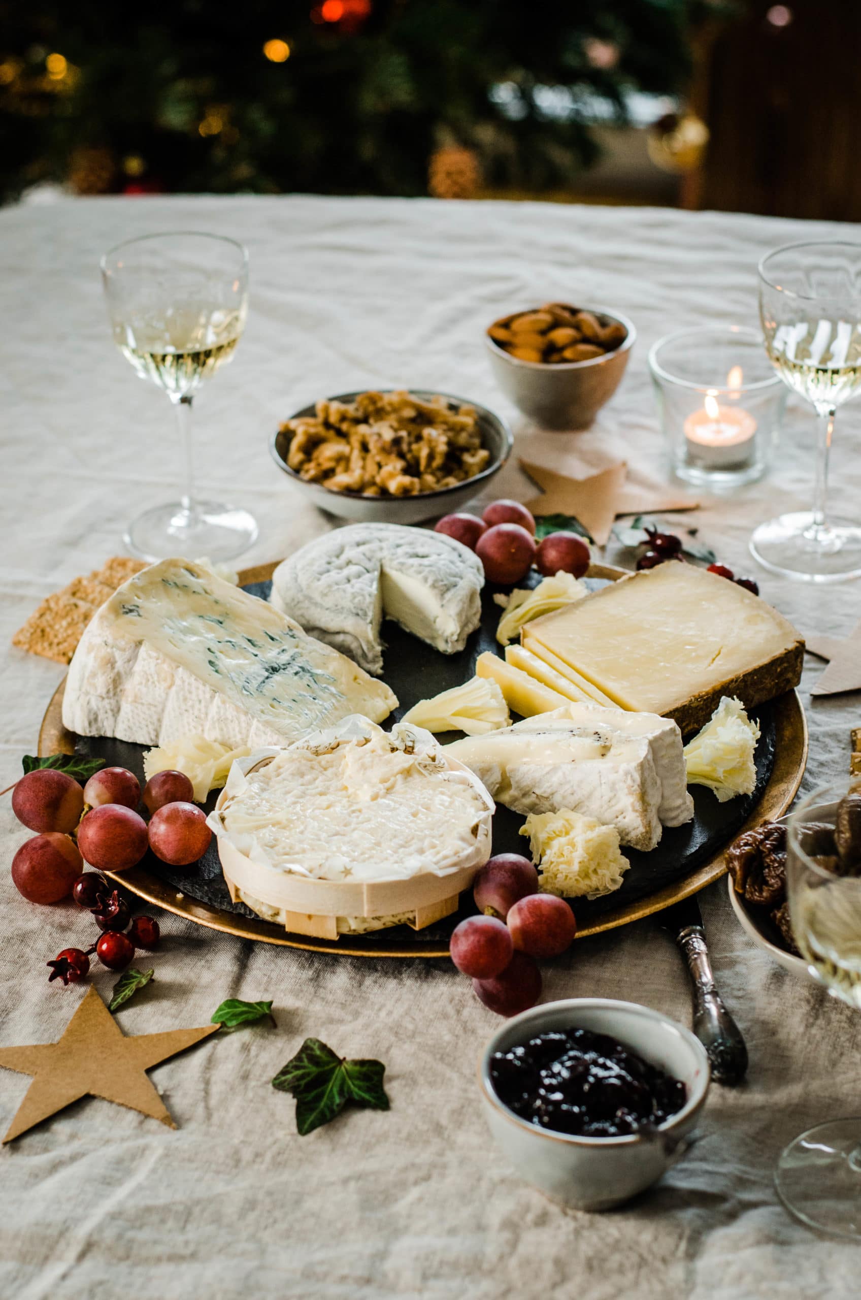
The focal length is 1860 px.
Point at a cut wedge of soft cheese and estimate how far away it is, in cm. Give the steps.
Location: (208, 666)
Edge pixels: (75, 650), (393, 694)
Span in pixels = sqrt((393 - 75)**2 + (694 - 650)**2) = 321 px
Actual span ~ 14.4 cm
Depth = focal length * actual span / span in pixels = 1860 * 14.4 / 321 = 83.4 cm
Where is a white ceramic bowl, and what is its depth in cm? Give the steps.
Location: (402, 504)
Edge pixels: (288, 477), (506, 459)
Span in pixels = sqrt((506 - 288)**2 + (477 - 459)**2) = 219 px
Actual span ~ 11.9 cm
Depth = focal length * actual span / span in pixels = 1860 * 11.9 / 219 = 101.1 cm
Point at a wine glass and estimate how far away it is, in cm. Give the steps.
Location: (177, 356)
Edge pixels: (172, 234), (193, 556)
Span in pixels = sqrt((193 - 172)**2 + (556 - 234)**2) = 323 px
Actual span ~ 17.5 cm
Depth = focal length * actual span / span in pixels = 1860 * 17.5 / 323 = 100.8 cm
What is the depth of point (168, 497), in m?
1.10
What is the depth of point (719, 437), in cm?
107.2
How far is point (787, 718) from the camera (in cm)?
85.1
